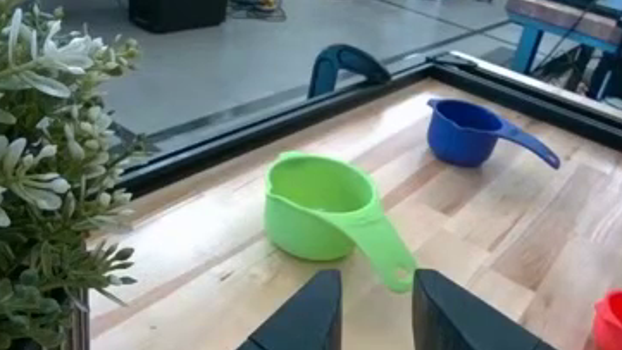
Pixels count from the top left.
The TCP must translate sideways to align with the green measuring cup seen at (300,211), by three centimetres left.
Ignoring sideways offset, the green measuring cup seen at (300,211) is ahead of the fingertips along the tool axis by twenty-five centimetres.
